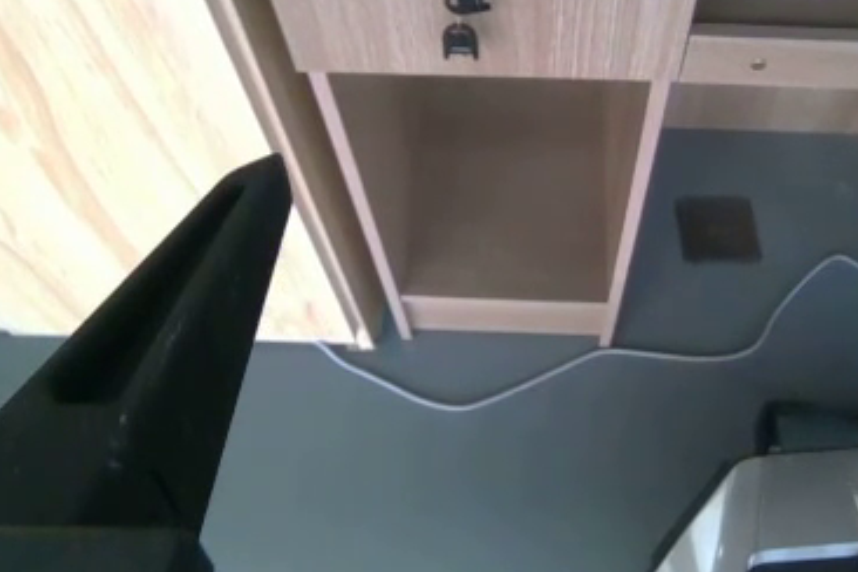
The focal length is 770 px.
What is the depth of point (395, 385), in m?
1.055
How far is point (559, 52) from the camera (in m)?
0.566
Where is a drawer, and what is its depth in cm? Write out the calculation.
Position in the image: (577, 22)
Endpoints: (279, 17), (689, 26)
Size in the image = √((689 − 279)² + (26 − 17)²) = 410 px
Real size ≈ 29.0 cm
Distance = focal length × real size / size in the image = 770 × 29.0 / 410 = 54.5 cm
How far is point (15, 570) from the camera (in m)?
0.066
